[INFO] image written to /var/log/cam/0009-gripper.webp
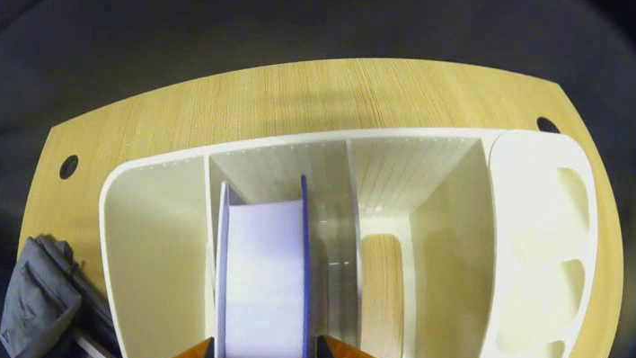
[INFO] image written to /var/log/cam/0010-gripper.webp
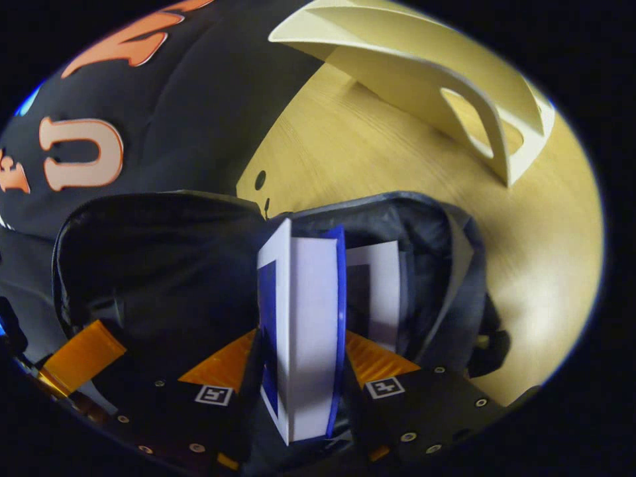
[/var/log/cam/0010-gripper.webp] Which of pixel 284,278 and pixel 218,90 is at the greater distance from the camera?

Pixel 218,90.

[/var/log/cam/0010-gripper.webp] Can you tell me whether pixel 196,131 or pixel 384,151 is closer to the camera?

Pixel 384,151.

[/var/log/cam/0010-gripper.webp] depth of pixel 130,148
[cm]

31 centimeters.

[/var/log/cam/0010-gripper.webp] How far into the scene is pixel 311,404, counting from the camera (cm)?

7 centimeters.

